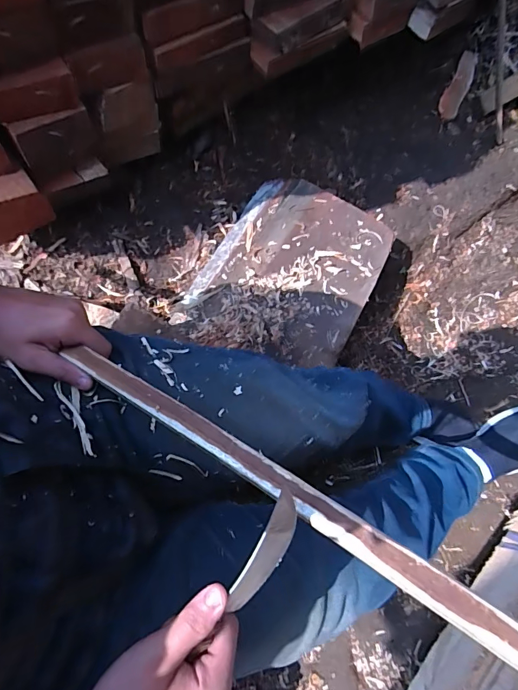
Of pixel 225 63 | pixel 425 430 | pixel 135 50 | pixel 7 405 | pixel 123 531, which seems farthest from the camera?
pixel 425 430

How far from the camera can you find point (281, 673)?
0.73 metres

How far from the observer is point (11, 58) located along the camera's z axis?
1.825ft

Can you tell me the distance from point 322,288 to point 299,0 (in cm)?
51.1

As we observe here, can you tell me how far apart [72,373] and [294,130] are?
896 mm

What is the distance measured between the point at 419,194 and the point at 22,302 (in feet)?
3.22

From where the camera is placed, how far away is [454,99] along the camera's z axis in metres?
1.12

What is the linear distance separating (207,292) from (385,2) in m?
0.65

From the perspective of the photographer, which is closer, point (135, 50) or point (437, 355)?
point (135, 50)

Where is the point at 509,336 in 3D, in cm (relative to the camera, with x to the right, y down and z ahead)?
(61.8, -2.1, 101.9)

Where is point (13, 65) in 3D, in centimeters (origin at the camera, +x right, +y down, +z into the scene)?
(-33.9, -38.7, 56.3)

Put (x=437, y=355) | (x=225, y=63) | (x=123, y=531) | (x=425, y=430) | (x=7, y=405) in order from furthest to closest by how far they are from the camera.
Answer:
(x=437, y=355) → (x=425, y=430) → (x=225, y=63) → (x=123, y=531) → (x=7, y=405)

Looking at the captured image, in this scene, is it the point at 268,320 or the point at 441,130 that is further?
the point at 441,130

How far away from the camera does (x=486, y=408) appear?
3.067 ft

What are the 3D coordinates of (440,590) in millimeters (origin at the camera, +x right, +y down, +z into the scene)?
(110, 148, 251)

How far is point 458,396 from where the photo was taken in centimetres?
96.0

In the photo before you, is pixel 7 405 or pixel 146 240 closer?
pixel 7 405

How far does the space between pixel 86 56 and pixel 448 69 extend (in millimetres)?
1011

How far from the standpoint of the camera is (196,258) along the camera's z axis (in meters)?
0.91

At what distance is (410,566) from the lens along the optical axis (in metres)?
0.26

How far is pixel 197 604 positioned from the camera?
262 mm

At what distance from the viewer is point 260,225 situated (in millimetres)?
861

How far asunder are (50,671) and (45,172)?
701 millimetres
